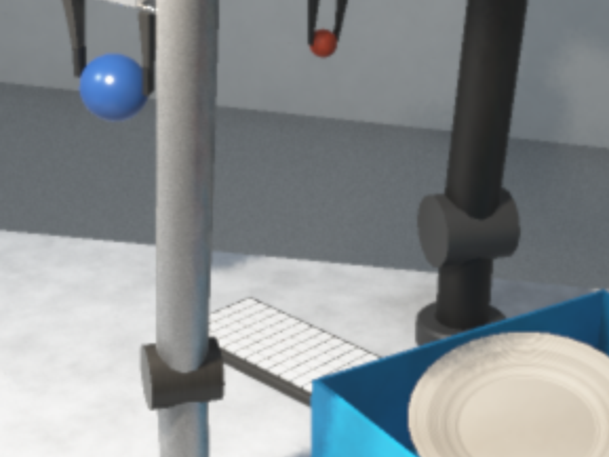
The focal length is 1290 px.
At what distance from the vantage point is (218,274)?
1.79 m

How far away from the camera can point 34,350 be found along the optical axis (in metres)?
1.59

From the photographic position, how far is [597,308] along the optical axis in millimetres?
1474

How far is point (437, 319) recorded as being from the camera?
1585 mm

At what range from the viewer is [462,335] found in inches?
53.89

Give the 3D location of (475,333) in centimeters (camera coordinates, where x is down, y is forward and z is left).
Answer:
(11.4, 137.8, -18.3)

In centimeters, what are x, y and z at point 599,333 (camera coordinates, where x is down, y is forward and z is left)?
(12.4, 149.1, -34.6)

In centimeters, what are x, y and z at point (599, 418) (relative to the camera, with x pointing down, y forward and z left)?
(18.7, 124.6, -28.9)

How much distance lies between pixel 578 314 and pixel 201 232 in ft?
1.86

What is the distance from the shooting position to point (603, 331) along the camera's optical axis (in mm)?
1484

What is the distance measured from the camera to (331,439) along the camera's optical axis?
1271 millimetres

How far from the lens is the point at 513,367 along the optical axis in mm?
1308

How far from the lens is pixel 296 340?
5.172 feet
